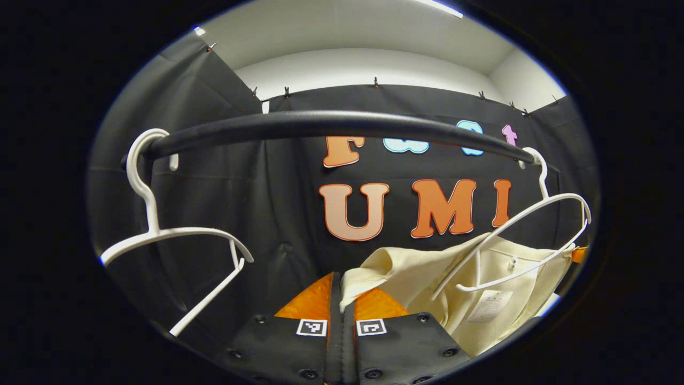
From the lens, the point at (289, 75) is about 97 cm away.
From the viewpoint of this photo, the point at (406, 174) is 73 cm away.
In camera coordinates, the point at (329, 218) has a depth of 80 cm.
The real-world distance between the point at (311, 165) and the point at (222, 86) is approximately 60 cm.
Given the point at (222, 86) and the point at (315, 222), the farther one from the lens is the point at (315, 222).
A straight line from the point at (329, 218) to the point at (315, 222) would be 8 cm long.
